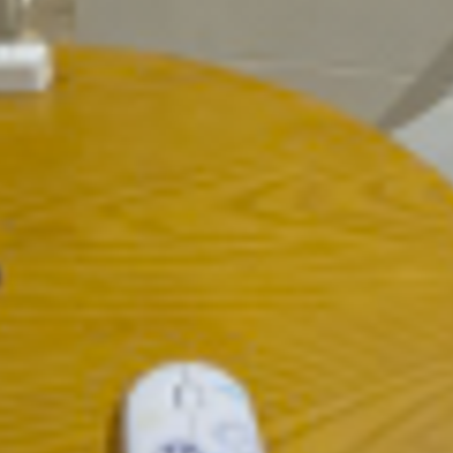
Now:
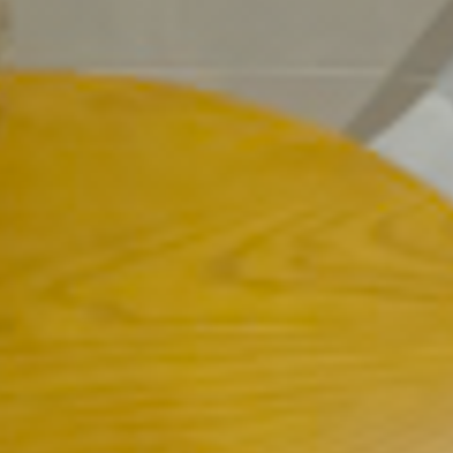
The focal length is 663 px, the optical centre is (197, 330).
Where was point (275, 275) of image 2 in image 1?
[282, 212]
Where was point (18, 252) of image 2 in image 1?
[79, 181]
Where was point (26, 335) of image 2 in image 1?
[82, 239]
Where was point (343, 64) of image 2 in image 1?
[374, 66]
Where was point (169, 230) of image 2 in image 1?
[201, 174]
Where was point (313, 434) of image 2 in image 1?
[299, 323]
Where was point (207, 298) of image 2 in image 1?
[226, 223]
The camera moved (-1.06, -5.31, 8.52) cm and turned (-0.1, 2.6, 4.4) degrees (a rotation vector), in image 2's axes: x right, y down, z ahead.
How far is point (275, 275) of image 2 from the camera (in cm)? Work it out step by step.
In image 1: (282, 212)
Lens distortion: small
Corrected for the turn = (282, 212) rotated by (0.1, -2.6, -4.4) degrees = (242, 206)
Shift in y = 206 - 275 = -69 px
Pixels from centre = 206 - 330 = -124 px
Depth = (focal length * move down - pixels from centre * move ahead) / shift = (663 * (-5.31) - (-124) * 8.52) / (-69) = (-3520.53 - (-1056.48)) / (-69) = -2464.05 / (-69) = 35.7 cm
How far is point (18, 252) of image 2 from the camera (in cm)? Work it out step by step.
In image 1: (79, 181)
Lens distortion: too large to triangulate
Depth by eye ~ 35.2 cm
